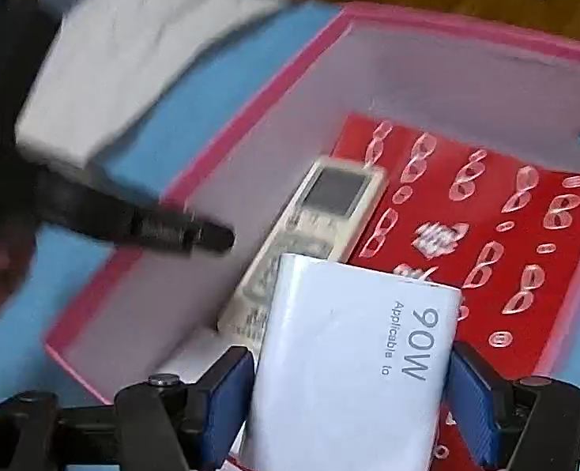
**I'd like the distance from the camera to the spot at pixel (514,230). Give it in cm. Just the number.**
33.4

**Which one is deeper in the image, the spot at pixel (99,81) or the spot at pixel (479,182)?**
spot at pixel (99,81)

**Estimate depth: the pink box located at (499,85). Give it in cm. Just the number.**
34.4

